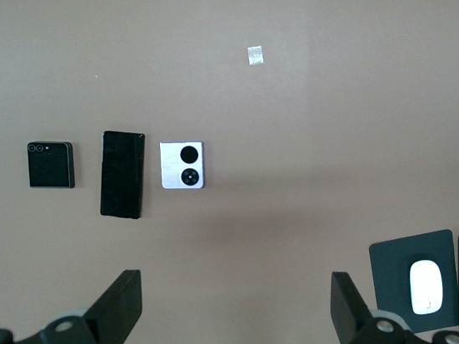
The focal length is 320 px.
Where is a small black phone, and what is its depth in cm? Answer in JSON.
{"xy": [50, 159], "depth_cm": 57.1}
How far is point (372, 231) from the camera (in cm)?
61.4
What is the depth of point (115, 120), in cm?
57.6
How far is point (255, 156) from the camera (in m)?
0.589
